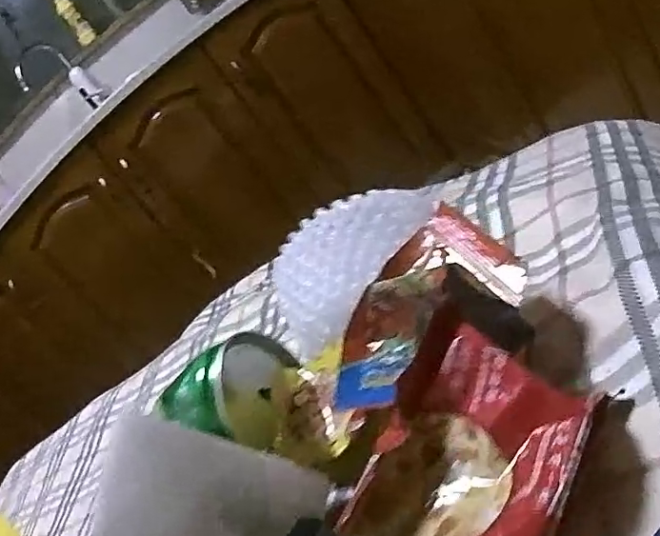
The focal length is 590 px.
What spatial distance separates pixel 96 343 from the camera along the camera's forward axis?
4.778ft

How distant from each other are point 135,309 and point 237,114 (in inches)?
21.31

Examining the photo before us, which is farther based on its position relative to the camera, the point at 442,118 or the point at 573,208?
the point at 442,118

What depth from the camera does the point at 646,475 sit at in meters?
0.134

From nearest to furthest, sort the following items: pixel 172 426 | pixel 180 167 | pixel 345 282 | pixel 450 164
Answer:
pixel 172 426
pixel 345 282
pixel 180 167
pixel 450 164

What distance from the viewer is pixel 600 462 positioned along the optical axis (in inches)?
5.84

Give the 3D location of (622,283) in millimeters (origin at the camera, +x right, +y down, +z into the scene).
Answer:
(99, 3, 183)

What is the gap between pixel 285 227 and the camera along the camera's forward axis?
152.5cm

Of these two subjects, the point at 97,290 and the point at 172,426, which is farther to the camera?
the point at 97,290

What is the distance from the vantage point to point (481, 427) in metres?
0.148

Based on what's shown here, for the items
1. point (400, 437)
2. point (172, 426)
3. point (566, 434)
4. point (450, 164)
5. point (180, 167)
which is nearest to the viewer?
point (566, 434)

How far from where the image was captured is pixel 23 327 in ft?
4.574

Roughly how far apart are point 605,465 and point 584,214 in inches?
4.95

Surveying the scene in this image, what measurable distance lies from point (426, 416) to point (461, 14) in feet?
3.376

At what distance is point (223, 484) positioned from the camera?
183mm

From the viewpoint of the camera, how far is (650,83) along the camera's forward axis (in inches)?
27.79

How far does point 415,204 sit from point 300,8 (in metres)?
1.304

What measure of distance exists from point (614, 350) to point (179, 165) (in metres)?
1.363

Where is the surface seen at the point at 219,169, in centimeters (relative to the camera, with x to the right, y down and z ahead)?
(-28.3, -24.8, 144.9)

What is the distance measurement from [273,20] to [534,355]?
1371mm

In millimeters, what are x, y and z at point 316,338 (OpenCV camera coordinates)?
(-6, 28, 240)

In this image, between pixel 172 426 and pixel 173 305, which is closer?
pixel 172 426

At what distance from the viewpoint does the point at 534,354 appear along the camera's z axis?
201 mm
